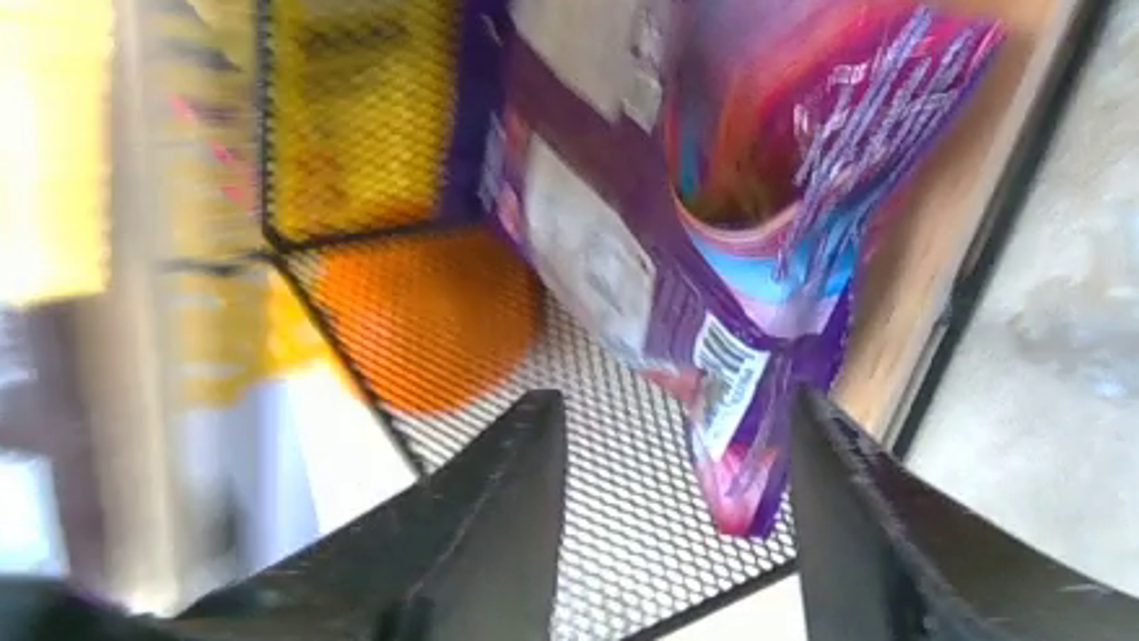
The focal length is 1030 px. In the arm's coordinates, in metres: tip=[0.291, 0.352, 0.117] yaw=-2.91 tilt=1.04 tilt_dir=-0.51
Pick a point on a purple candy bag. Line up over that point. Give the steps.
Purple candy bag: at (727, 94)
Spot straight below the gripper: (1058, 302)
Error right in the image ≈ -0.048 m
Error up in the image ≈ 0.041 m
Image right, in the arm's axes = (cos(yaw), sin(yaw)) = (cos(-2.91), sin(-2.91)) = (-0.973, -0.230)
Image up, in the arm's axes = (-sin(yaw), cos(yaw)) = (0.230, -0.973)
Move = error right × image right + error up × image up = -0.048 × (-0.973, -0.230) + 0.041 × (0.230, -0.973) = (0.056, -0.029) m
New position = tip + move = (0.291, 0.352) + (0.056, -0.029) = (0.347, 0.323) m
Length of the move = √(0.056² + (-0.029)²) = 0.063 m
Lined up before the move (within 0.02 m)? 0.063 ≥ 0.02, so no
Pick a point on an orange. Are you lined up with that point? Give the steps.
Orange: at (434, 315)
Spot straight below the gripper: (1058, 302)
Error right in the image ≈ -0.185 m
Error up in the image ≈ -0.034 m
Image right, in the arm's axes = (cos(yaw), sin(yaw)) = (cos(-2.91), sin(-2.91)) = (-0.973, -0.230)
Image up, in the arm's axes = (-sin(yaw), cos(yaw)) = (0.230, -0.973)
Move = error right × image right + error up × image up = -0.185 × (-0.973, -0.230) + (-0.034) × (0.230, -0.973) = (0.172, 0.076) m
New position = tip + move = (0.291, 0.352) + (0.172, 0.076) = (0.463, 0.428) m
Length of the move = √(0.172² + 0.076²) = 0.188 m
Lined up (within 0.02 m)? 0.188 ≥ 0.02, so no
